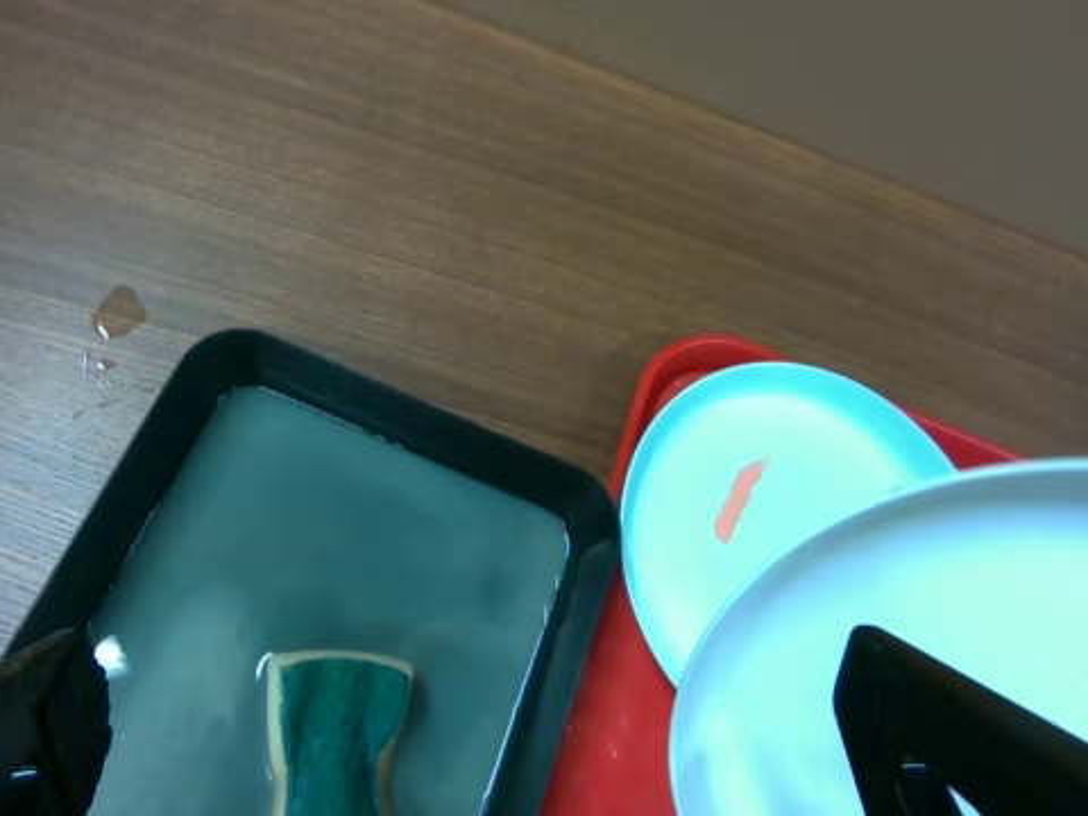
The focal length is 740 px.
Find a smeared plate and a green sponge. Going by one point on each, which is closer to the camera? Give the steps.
Smeared plate: at (776, 449), depth ≈ 36.1 cm
Green sponge: at (338, 690), depth ≈ 26.8 cm
Compare the depths: 26.8 < 36.1
Answer: green sponge
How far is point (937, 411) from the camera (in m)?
0.394
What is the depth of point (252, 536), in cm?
30.4
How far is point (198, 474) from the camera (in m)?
0.309
